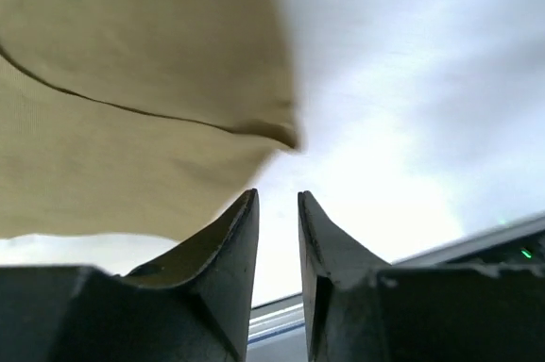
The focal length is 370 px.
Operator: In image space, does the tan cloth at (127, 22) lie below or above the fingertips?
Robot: In the picture, the tan cloth at (127, 22) is above the fingertips.
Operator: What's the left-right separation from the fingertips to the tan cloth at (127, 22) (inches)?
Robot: 2 in to the left to line up with the tan cloth at (127, 22).
